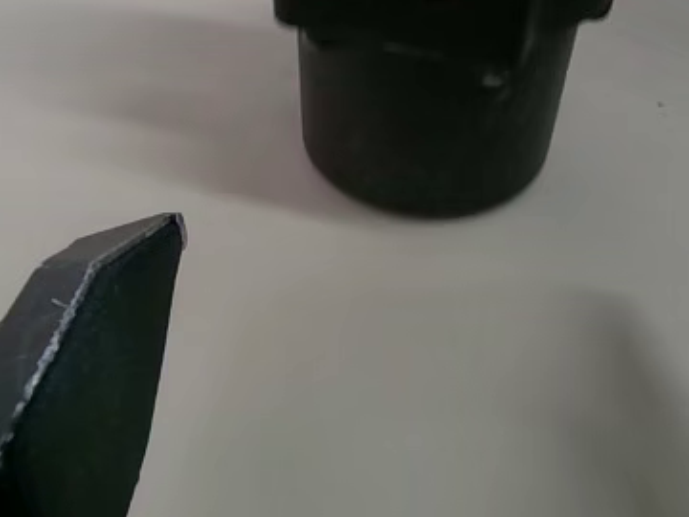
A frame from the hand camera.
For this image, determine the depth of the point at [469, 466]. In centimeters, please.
around 10.0 centimeters
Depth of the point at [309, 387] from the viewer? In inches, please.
around 4.2 inches
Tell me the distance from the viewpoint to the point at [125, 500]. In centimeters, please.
around 7.9 centimeters
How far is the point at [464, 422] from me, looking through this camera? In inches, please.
around 4.1 inches
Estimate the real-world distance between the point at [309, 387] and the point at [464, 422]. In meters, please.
around 0.022 meters
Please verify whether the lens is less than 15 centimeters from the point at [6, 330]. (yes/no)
yes
